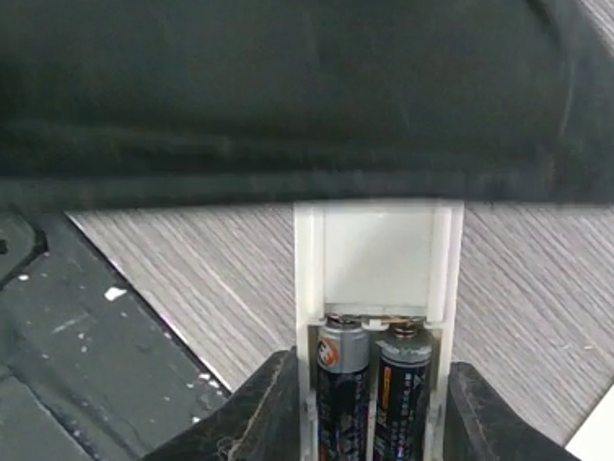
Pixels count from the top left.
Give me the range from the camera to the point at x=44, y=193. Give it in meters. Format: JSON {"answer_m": 0.065}
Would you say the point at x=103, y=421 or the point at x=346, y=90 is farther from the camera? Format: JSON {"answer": "point at x=103, y=421"}
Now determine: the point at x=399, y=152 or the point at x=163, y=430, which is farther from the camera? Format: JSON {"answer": "point at x=163, y=430"}
